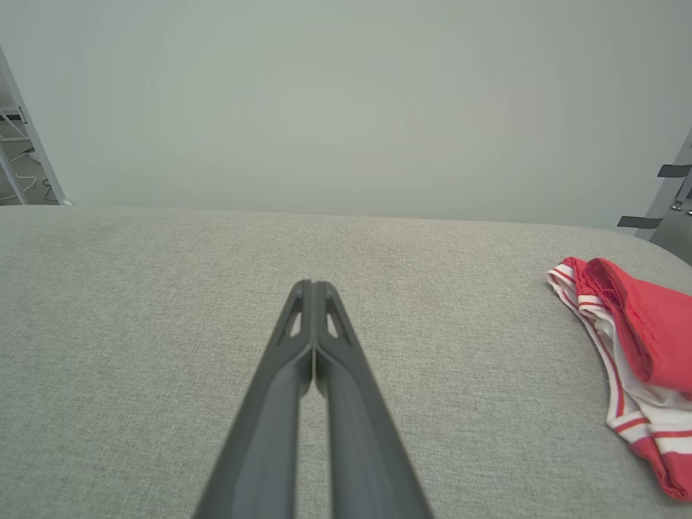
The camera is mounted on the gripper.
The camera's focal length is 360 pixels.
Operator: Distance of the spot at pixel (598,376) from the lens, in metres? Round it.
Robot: 0.27 m.
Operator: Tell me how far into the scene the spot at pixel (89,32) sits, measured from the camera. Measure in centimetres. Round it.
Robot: 55 cm.
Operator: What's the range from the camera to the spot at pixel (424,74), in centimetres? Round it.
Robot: 55 cm.
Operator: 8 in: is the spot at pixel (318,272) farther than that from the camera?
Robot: Yes.
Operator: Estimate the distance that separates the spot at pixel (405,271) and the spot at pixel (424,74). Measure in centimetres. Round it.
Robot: 36 cm.
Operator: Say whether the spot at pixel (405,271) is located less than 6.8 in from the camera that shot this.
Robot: No.
